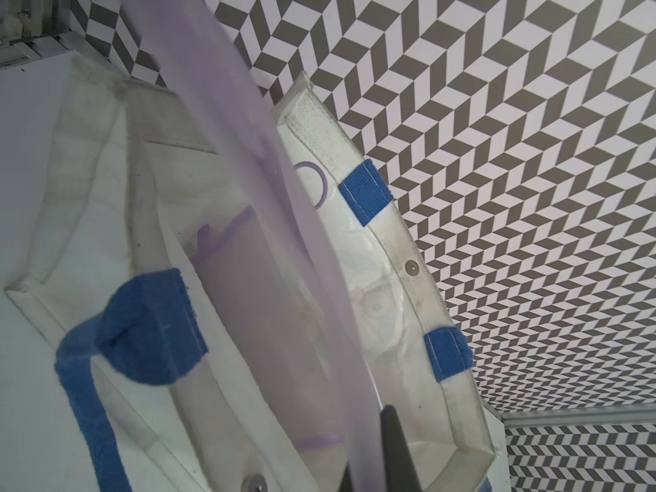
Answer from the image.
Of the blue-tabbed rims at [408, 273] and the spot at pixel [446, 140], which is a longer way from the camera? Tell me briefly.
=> Probably the spot at pixel [446, 140].
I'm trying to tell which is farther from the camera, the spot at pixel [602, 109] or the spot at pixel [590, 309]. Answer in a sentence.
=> The spot at pixel [590, 309] lies farther out.
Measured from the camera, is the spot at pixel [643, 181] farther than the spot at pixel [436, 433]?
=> yes
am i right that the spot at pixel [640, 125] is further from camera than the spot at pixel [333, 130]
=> yes
